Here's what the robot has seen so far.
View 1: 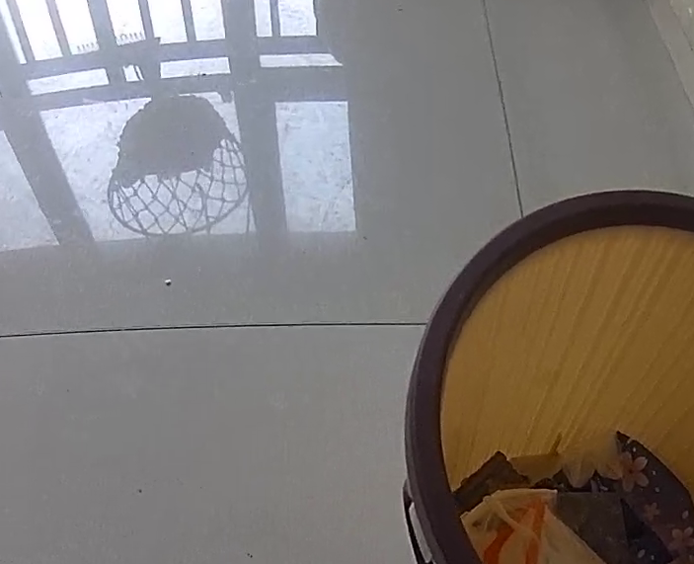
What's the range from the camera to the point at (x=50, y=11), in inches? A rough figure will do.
36 in
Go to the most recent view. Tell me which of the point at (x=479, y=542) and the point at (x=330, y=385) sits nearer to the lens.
the point at (x=479, y=542)
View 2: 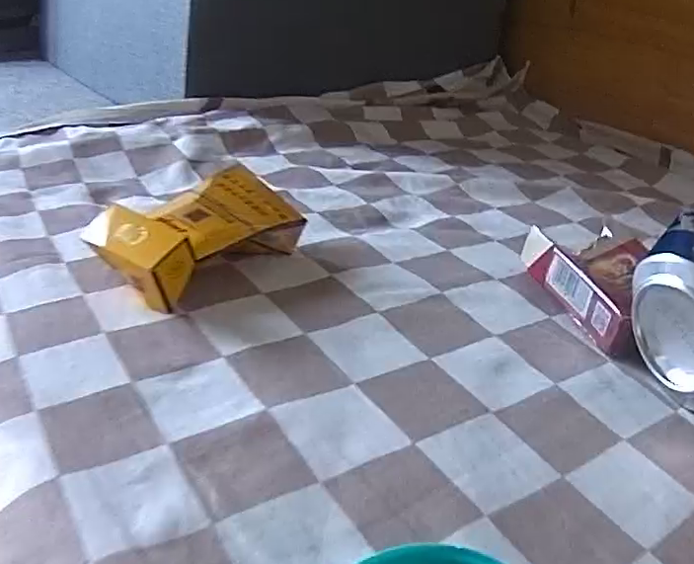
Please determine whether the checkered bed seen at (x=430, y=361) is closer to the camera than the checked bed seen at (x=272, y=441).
nope
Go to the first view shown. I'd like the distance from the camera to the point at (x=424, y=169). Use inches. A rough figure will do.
28 in
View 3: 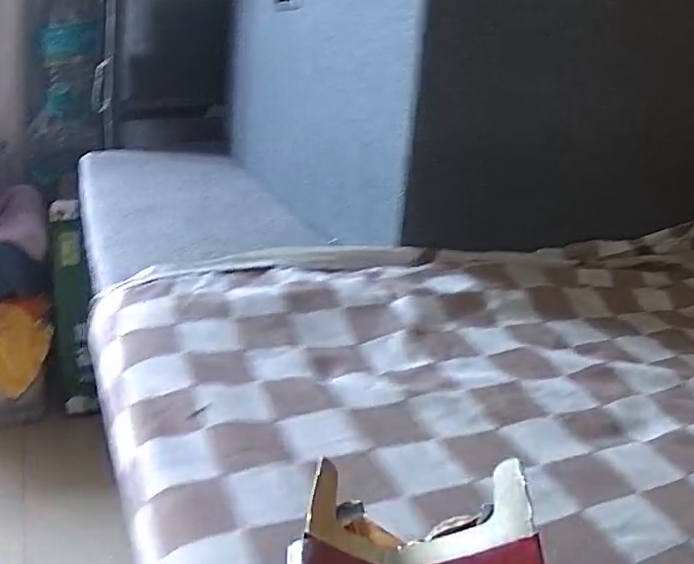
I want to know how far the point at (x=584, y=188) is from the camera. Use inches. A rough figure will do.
25 in
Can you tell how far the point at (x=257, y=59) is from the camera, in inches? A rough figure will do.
39 in
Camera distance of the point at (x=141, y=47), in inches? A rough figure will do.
47 in
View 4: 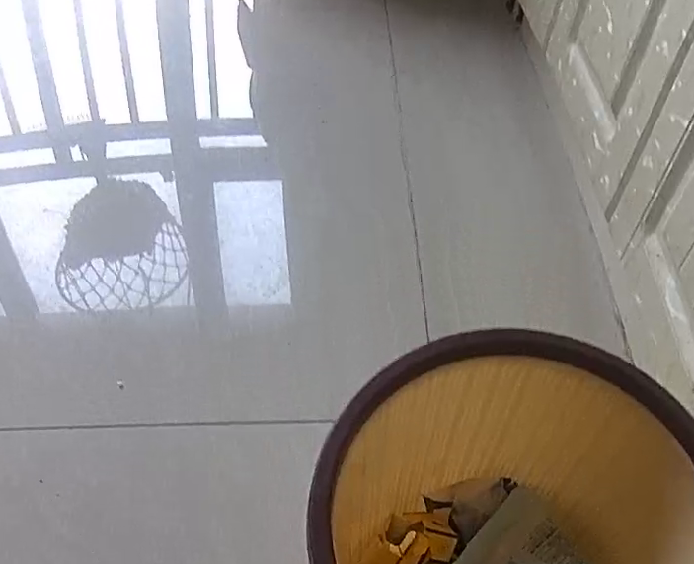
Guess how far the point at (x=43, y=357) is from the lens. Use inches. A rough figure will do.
29 in
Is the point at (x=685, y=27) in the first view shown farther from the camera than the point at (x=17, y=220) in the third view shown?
nope
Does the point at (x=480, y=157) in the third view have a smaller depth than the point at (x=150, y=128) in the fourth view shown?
yep
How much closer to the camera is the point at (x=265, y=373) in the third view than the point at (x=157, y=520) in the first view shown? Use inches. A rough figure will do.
3 in
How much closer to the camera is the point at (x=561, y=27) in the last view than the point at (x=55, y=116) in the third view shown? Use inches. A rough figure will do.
24 in
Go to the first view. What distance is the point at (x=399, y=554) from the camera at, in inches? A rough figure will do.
19 in
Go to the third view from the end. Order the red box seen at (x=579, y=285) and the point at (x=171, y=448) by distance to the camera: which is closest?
the point at (x=171, y=448)
